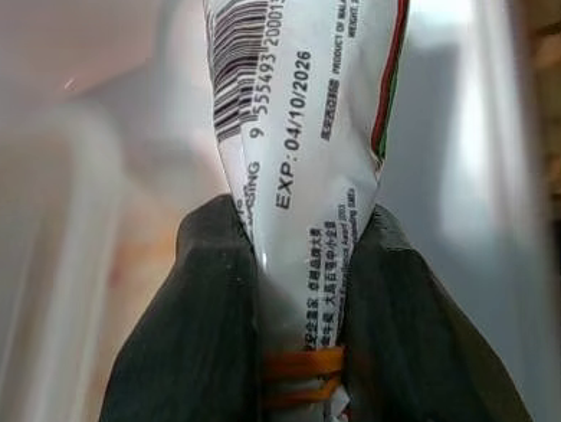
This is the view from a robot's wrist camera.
What is the Euclidean distance between the white printed packet at column 311, row 43 and the spot at column 361, row 414? Give it in meters. Answer: Around 0.049 m.
Guess how far the white printed packet at column 311, row 43 is from the lens. Give it in meters. Answer: Depth: 0.083 m.
What's the depth of the spot at column 202, row 274 in this frame? Give it in meters. Answer: It's roughly 0.068 m from the lens.
What's the camera depth reading for the spot at column 485, row 95? Give it in meters. Answer: Estimated at 0.154 m.
Which is nearer in depth, the spot at column 492, row 363 or the spot at column 524, row 231? Answer: It's the spot at column 492, row 363.
Find the real distance, not the image one, between the spot at column 202, row 274 and the spot at column 225, row 100. Give it in meters. Answer: Roughly 0.029 m.
Is the spot at column 181, row 20 nearer to the point the photo was taken from than the spot at column 225, row 100? Answer: No
